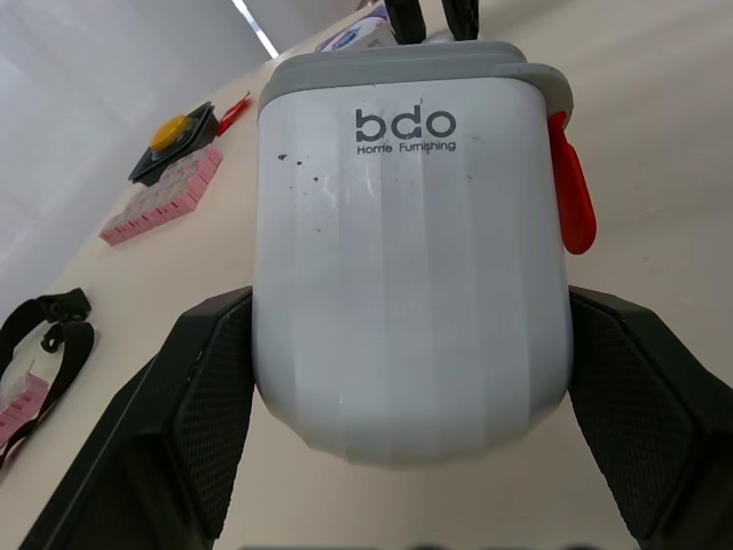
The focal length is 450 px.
Camera distance of the soap case at [412, 242]? Use centimetres. Leave out the unit. Answer: 7.9
Looking at this photo, what's the depth of point [526, 221]? Use centimetres. Leave out the unit. Answer: 8.1
Distance from camera to point [267, 203]: does it exceed 19 cm? (yes/no) Answer: No
